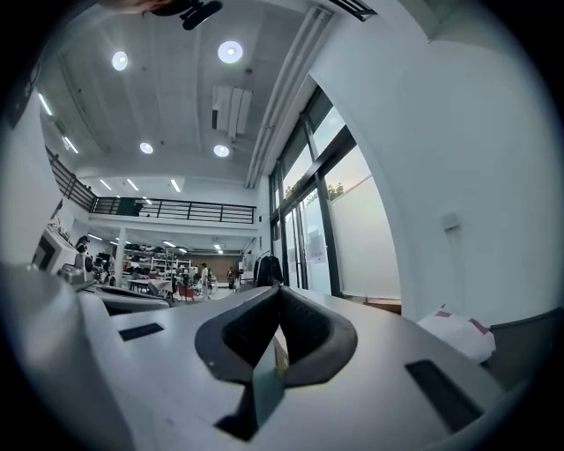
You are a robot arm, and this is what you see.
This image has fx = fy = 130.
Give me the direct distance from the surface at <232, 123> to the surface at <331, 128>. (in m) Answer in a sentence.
From the surface at <232, 123> to the surface at <331, 128> it is 3.07 metres.
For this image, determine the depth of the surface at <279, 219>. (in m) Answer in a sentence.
Relative to the camera, the surface at <279, 219> sits at a depth of 3.30 metres.
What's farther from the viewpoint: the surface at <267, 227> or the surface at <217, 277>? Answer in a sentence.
Depth comparison of the surface at <267, 227> and the surface at <217, 277>: the farther is the surface at <217, 277>.
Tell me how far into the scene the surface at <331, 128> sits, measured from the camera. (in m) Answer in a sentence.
Measured from the camera, the surface at <331, 128> is 1.79 metres away.
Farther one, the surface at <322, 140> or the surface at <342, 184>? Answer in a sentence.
Of the surface at <322, 140> and the surface at <342, 184>, the one with the larger depth is the surface at <322, 140>.
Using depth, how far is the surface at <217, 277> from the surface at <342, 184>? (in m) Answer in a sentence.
The distance separating the surface at <217, 277> and the surface at <342, 184> is roughly 6.64 metres.
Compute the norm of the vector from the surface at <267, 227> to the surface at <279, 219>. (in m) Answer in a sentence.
A straight line from the surface at <267, 227> to the surface at <279, 219> would be 0.95 metres long.
